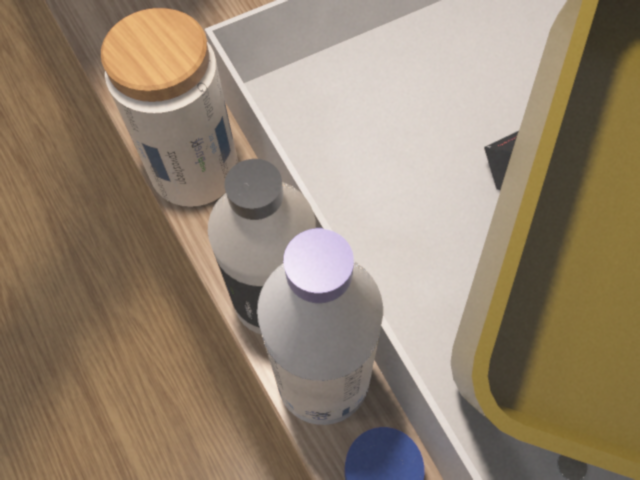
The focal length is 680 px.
How far from the camera would you say the jar at (171,103) is? (Unit: cm) 41.5cm or so.
Distance of point (10,462) from the lens? (Unit: cm) Approximately 106.4cm.
In this picture, how far from the camera is the coin at (571,468)? (Unit: cm) I'd estimate 43.6cm.
What distance separates the bottle at (321,327) from the camera? (Unit: cm) The bottle at (321,327) sits about 31.2cm away.
How far is point (246,142) from me, looking through this camera? (Unit: cm) Its depth is about 55.5cm.
what's the real distance the jar at (171,103) to the bottle at (321,327)
(Unit: cm) Somewhere around 18.5cm.
